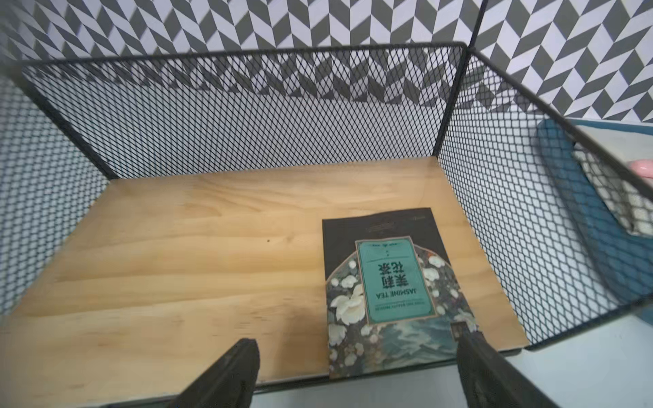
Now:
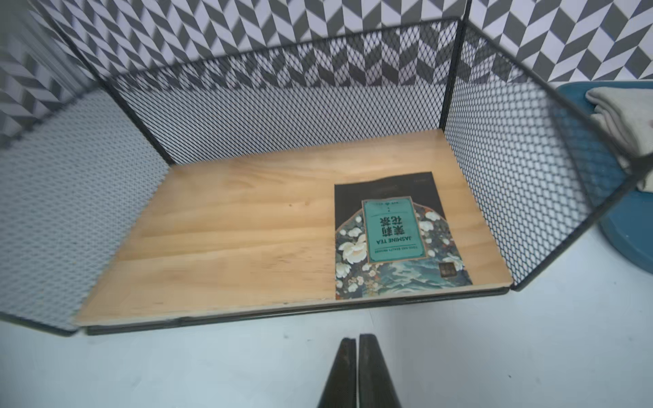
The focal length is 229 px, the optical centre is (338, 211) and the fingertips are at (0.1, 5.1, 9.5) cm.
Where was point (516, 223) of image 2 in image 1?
[525, 273]
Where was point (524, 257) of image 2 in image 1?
[540, 315]
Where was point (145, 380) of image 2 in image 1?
out of view
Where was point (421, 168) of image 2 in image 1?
[419, 202]
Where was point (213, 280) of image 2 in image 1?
[163, 347]
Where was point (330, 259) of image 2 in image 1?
[320, 315]
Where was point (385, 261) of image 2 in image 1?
[389, 322]
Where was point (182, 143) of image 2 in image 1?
[130, 152]
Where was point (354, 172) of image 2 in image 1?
[344, 201]
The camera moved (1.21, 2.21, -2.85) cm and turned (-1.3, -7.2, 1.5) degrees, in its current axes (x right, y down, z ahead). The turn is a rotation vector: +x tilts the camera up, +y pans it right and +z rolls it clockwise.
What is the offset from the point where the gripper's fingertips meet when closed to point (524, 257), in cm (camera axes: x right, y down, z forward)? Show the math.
Same point in image 1: (540, 315)
Lens distortion: small
With the camera's turn undone = (540, 315) rotated by (1.3, 7.2, -1.5) degrees = (598, 316)
Parallax in x = 598 - 524 = 74 px
Pixels from centre = 598 - 338 = 260 px
Depth = (focal length * move right - pixels from centre * move ahead) / parallax = (229 * 1.21 - 260 * (-2.85)) / 74 = (277.09 - (-741)) / 74 = 1018.09 / 74 = 13.8 cm
Right of the camera ~ 11.2 cm
Down from the camera ~ 2.6 cm
From the fingertips = (right, down, depth) - fingertips = (11.2, 2.6, 13.8) - (0.1, 5.1, 9.5) = (11.1, -2.5, 4.3) cm
Between the fingers? no
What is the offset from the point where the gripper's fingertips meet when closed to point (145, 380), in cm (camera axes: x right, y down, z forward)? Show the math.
Same point in image 1: out of view, so can't triangulate
Depth ~ 13.2 cm
Right of the camera ~ -11.3 cm
Down from the camera ~ 9.1 cm
From the fingertips = (right, down, depth) - fingertips = (-11.3, 9.1, 13.2) - (0.1, 5.1, 9.5) = (-11.4, 4.0, 3.7) cm
Between the fingers? no
